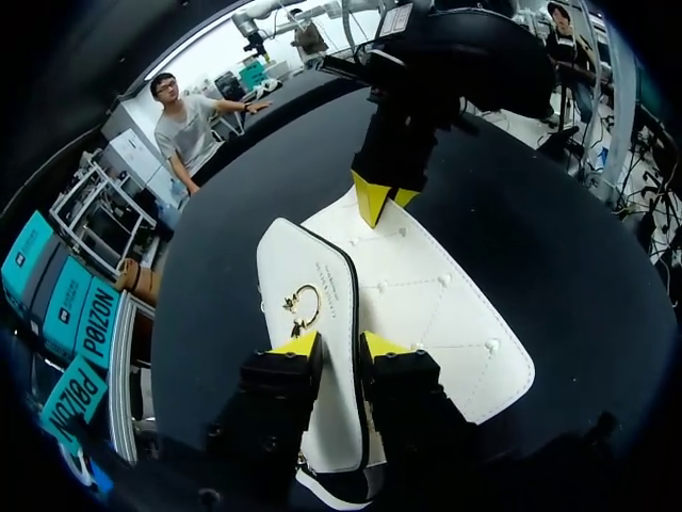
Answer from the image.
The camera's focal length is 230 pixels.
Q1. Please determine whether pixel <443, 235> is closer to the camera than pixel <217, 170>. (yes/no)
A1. Yes

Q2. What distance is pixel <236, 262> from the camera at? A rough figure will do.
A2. Roughly 293 mm

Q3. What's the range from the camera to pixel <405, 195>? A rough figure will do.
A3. Roughly 163 mm

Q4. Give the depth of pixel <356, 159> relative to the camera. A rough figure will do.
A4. Roughly 147 mm

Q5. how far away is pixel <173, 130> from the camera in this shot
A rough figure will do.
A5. Roughly 1015 mm

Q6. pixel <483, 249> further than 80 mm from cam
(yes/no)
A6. Yes

